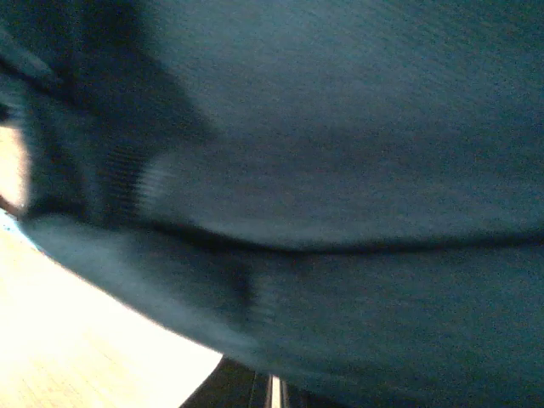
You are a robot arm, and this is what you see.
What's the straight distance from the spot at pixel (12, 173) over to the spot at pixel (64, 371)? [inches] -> Somewhere around 5.0 in.
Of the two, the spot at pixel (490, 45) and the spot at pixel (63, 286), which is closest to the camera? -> The spot at pixel (490, 45).
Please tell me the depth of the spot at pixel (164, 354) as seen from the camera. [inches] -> About 7.3 in from the camera.
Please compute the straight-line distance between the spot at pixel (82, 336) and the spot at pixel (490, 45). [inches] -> Close to 9.4 in.
